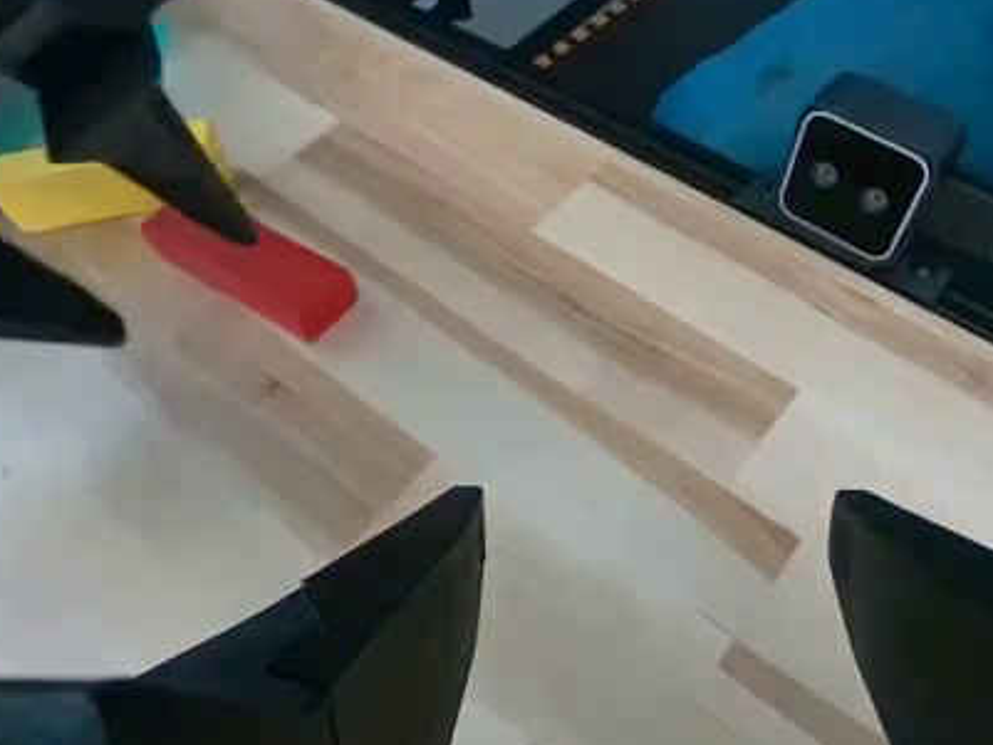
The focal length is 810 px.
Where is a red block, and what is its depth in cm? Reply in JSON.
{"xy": [293, 285], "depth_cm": 25.9}
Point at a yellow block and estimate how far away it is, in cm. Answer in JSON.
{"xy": [50, 196], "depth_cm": 28.2}
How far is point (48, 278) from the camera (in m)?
0.227
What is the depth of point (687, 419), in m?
0.249
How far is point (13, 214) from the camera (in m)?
0.284
